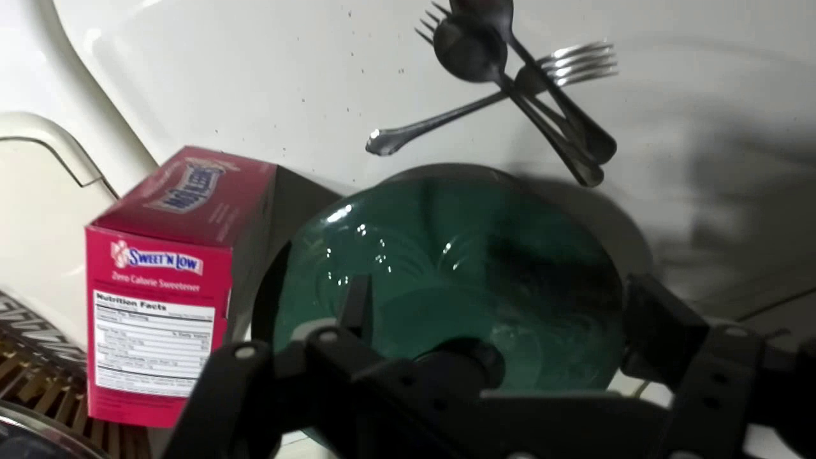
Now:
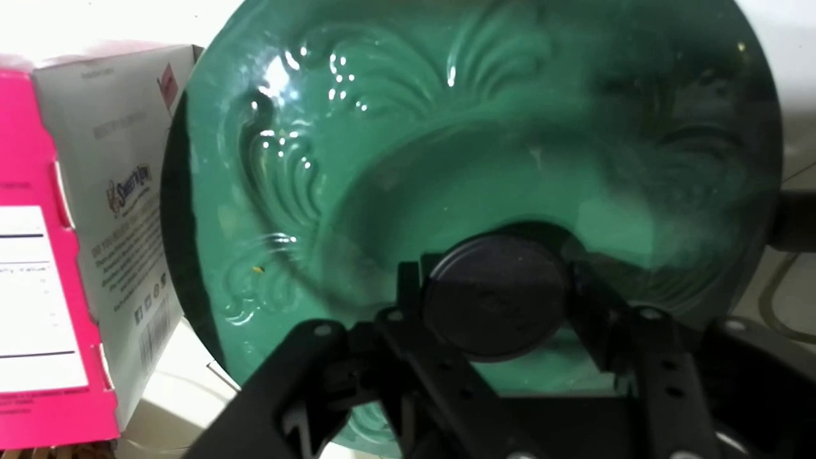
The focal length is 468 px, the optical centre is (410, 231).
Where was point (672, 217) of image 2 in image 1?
[555, 354]
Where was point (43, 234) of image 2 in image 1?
[212, 321]
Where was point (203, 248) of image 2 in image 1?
[279, 324]
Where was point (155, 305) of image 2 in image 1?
hidden
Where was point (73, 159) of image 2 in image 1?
[234, 283]
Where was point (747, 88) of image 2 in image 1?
[602, 296]
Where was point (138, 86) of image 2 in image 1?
[256, 219]
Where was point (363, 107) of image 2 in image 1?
[389, 271]
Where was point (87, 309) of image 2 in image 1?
hidden
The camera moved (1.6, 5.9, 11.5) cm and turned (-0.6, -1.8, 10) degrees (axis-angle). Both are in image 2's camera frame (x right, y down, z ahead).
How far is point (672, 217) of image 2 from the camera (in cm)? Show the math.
Same point in image 1: (555, 354)
Lens distortion: small
Corrected for the turn = (555, 354) rotated by (0.6, 1.8, -10) degrees = (590, 322)
Shift in y = 322 - 217 = 105 px
Pixels from centre = 322 - 231 = 91 px
Depth = (focal length · move down - pixels from centre · move ahead) / shift = (468 · 5.9 - 91 · 11.5) / 105 = (2761.2 - 1046.5) / 105 = 1714.7 / 105 = 16.3 cm
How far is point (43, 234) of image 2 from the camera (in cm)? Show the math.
Same point in image 1: (212, 321)
Lens distortion: small
Corrected for the turn = (212, 321) rotated by (0.6, 1.8, -10) degrees = (247, 346)
Shift in x = 247 - 43 = 204 px
Pixels from centre = 247 - 410 = -163 px
Depth = (focal length · move right - pixels from centre · move ahead) / shift = (468 · 1.6 - (-163) · 11.5) / 204 = (748.8 - (-1874.5)) / 204 = 2623.3 / 204 = 12.9 cm
